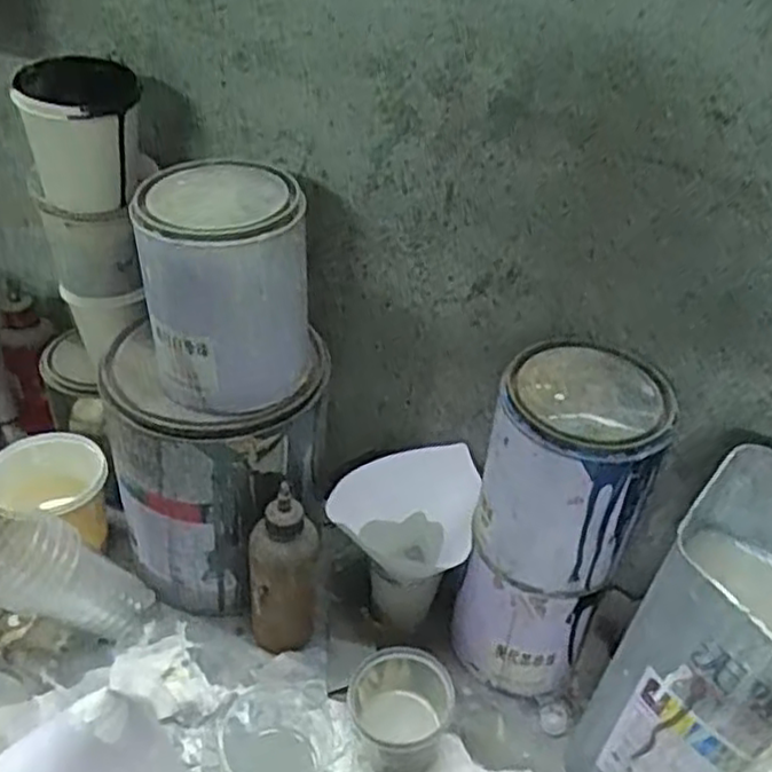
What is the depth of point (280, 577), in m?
0.567
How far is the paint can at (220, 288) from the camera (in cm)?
53.2
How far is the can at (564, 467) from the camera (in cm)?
52.4
